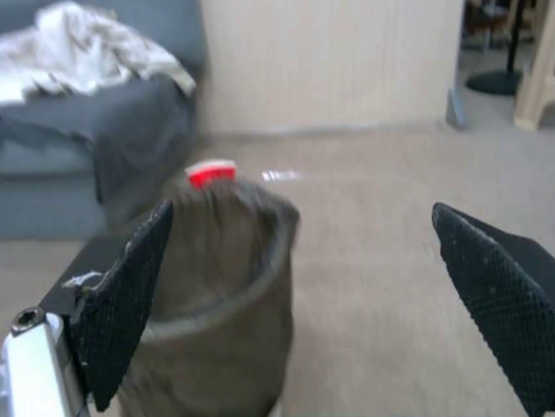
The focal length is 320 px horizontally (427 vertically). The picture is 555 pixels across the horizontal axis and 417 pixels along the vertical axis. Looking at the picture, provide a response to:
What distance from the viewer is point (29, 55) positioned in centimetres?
105.9

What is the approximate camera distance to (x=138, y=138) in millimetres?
939

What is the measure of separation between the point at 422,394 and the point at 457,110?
1.149 meters

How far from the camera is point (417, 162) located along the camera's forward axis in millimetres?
1131

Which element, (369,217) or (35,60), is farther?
(35,60)

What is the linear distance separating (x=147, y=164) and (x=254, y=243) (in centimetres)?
68.8

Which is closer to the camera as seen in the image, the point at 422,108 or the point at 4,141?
the point at 4,141

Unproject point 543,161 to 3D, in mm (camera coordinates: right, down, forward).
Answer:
(871, -115, 1057)

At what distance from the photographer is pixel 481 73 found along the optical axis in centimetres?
192.3

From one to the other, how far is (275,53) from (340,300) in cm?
100.0

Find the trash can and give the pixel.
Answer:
[228, 312]

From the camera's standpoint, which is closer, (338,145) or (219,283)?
(219,283)

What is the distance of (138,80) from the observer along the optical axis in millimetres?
1099

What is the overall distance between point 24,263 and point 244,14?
3.466 feet

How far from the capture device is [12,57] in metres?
1.077

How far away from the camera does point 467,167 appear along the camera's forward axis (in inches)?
42.20

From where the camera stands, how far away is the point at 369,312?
62.7 cm

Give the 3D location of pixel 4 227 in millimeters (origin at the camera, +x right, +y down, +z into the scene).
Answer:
(-827, 43, 919)
